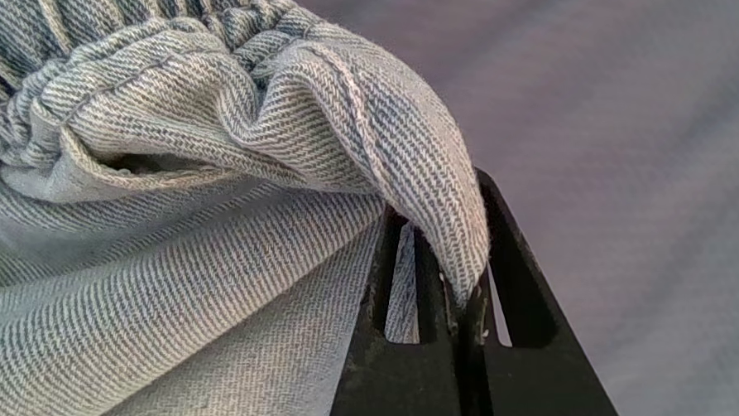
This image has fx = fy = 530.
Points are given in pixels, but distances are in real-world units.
The Euclidean distance from the spot at <242, 407> to the spot at <81, 246> measures 0.066 m.
The Euclidean distance from the spot at <242, 217> to the spot at <267, 234> measures 0.009 m.
The Euclidean distance from the spot at <265, 246> to the spot at <337, 7> measures 0.117 m.
Between the spot at <265, 246> and the spot at <337, 7>, the one that lies farther from the camera is the spot at <337, 7>.
In this image, the depth of the spot at <242, 217> is roughly 0.148 m.
The image puts the spot at <267, 234> at a depth of 0.145 m.
The camera is separated from the spot at <81, 246> by 0.159 m.
The image puts the spot at <110, 232> at a depth of 0.156 m.
